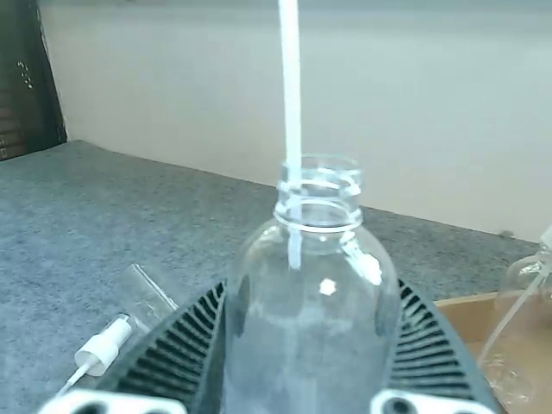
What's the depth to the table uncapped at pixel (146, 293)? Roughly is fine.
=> 13 inches
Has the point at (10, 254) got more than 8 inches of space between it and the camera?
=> yep
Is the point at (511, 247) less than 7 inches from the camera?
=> nope
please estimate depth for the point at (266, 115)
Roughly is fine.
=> 20 inches
